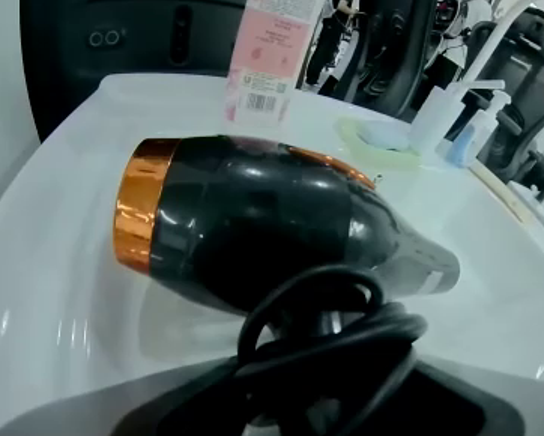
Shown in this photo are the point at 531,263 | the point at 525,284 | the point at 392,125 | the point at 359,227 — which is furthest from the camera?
the point at 392,125

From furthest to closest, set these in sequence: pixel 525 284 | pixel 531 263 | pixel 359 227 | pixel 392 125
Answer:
pixel 392 125 → pixel 531 263 → pixel 525 284 → pixel 359 227

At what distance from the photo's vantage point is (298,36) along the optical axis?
189 mm

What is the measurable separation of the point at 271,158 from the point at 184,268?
6.5 cm

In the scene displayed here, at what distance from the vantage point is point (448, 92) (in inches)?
10.01

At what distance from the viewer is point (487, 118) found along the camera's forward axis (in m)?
0.290

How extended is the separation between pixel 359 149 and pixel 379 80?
18.70 inches

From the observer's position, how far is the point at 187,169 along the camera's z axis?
0.108 metres

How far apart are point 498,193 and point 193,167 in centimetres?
55.3

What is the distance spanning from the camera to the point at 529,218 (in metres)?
0.288

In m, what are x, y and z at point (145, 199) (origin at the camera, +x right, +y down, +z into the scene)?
(-0.059, -0.009, 0.104)

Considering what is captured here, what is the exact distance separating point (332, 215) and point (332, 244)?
0.52 inches

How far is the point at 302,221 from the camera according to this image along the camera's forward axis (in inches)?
3.93

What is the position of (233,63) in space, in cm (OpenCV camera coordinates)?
(-4.3, -15.3, 21.1)

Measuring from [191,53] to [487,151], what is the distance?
3.866 ft

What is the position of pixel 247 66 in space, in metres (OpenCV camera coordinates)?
(-0.029, -0.146, 0.207)

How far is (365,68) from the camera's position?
0.563 metres

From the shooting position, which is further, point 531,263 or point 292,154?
point 531,263

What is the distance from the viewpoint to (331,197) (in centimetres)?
10.1

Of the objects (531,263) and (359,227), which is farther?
(531,263)

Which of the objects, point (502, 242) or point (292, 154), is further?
point (502, 242)

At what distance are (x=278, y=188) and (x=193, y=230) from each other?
0.042 meters

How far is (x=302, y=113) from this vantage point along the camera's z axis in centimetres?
28.3
